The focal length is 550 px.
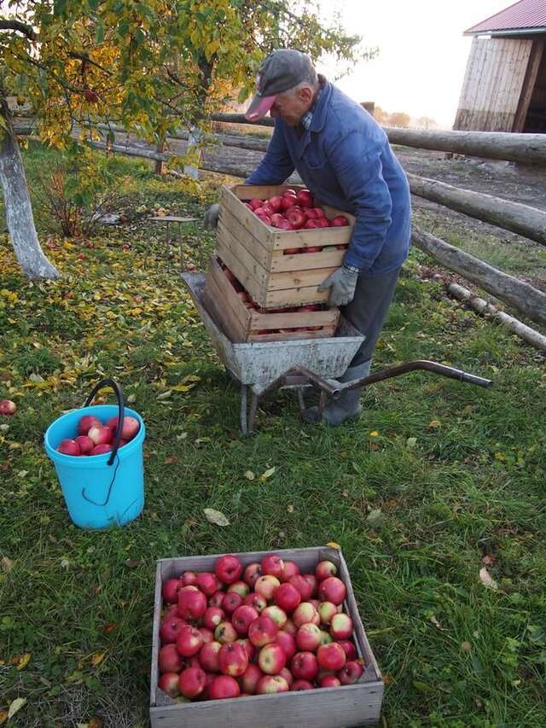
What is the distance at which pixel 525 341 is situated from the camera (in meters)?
5.21

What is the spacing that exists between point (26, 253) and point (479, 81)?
14668 mm

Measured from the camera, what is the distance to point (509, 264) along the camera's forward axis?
7.19m

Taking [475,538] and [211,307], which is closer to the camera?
[475,538]

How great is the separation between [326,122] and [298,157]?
356 mm

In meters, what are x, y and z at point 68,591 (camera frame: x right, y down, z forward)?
(-1.01, 1.13, 2.72)

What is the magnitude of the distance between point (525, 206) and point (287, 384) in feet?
8.69

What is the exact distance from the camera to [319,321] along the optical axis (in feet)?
11.5

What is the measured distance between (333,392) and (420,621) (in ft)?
3.93

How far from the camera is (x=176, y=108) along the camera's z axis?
488 centimetres

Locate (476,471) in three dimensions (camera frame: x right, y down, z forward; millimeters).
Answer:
(1351, 714, 3648)

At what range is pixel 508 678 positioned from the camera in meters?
2.40

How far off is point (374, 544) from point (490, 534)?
27.1 inches

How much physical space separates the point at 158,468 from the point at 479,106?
53.1 feet

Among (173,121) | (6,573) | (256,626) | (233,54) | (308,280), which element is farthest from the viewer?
(173,121)

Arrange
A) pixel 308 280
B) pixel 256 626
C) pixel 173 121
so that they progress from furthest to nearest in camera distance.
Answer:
pixel 173 121, pixel 308 280, pixel 256 626

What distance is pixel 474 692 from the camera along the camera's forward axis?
7.75 ft

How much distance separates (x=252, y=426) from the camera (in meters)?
3.82

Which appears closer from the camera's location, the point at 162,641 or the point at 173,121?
the point at 162,641

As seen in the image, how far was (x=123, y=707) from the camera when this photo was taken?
2.27 meters

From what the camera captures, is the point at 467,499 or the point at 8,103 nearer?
the point at 467,499

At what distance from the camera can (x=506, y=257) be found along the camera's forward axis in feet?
24.5

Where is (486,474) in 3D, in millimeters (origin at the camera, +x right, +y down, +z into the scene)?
(1411, 726, 3627)
